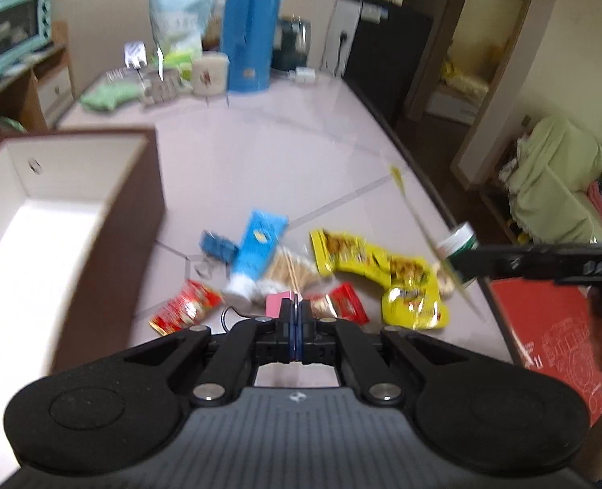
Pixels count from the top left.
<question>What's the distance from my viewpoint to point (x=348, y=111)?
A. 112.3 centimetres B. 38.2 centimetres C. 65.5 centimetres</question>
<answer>C</answer>
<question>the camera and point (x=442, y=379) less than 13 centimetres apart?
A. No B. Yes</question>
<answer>B</answer>
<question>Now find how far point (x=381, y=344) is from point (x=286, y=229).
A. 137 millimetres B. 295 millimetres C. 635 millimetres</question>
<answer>B</answer>
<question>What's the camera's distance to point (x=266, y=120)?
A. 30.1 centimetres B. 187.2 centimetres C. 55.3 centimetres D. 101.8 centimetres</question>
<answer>C</answer>
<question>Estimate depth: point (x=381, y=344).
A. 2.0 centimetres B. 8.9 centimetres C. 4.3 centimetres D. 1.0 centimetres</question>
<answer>B</answer>
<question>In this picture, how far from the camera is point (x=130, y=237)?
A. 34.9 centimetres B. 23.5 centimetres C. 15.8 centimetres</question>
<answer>B</answer>
